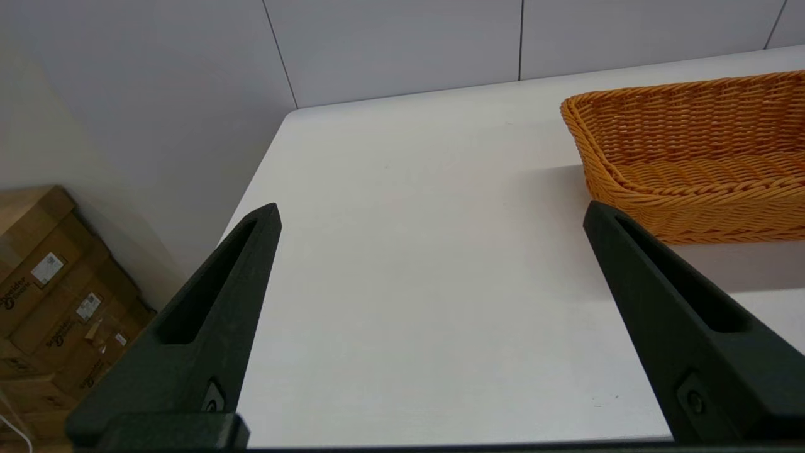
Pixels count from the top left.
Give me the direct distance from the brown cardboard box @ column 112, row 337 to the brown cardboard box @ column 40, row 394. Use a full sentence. As the crow flies, the brown cardboard box @ column 112, row 337 to the brown cardboard box @ column 40, row 394 is 179 millimeters.
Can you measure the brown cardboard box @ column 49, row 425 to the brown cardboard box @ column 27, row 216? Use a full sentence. As the crow flies, the brown cardboard box @ column 49, row 425 to the brown cardboard box @ column 27, row 216 is 554 millimeters.
